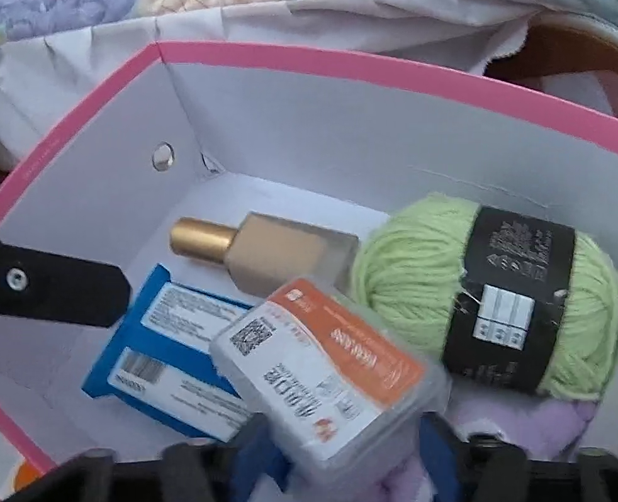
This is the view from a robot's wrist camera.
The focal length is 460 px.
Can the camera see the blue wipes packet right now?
Yes.
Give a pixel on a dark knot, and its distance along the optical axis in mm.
I don't see a dark knot.
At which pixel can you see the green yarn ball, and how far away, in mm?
(499,291), 161 mm
